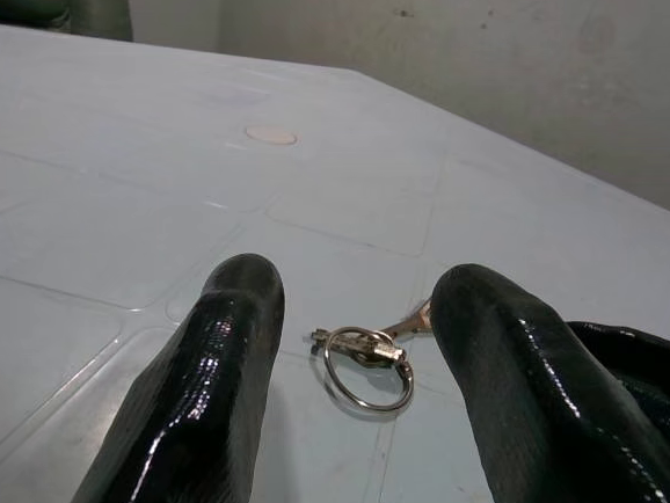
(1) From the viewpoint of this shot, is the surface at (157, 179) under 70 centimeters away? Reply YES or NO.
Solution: YES
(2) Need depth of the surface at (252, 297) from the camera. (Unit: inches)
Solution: About 3.1 inches.
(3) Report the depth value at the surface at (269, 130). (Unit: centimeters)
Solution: Roughly 45.4 centimeters from the viewpoint.
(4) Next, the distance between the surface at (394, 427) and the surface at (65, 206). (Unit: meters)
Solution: It's about 0.206 meters.
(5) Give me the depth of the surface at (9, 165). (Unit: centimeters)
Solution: I'd say 27.9 centimeters.
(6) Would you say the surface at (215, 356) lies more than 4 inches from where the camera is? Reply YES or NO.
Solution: NO
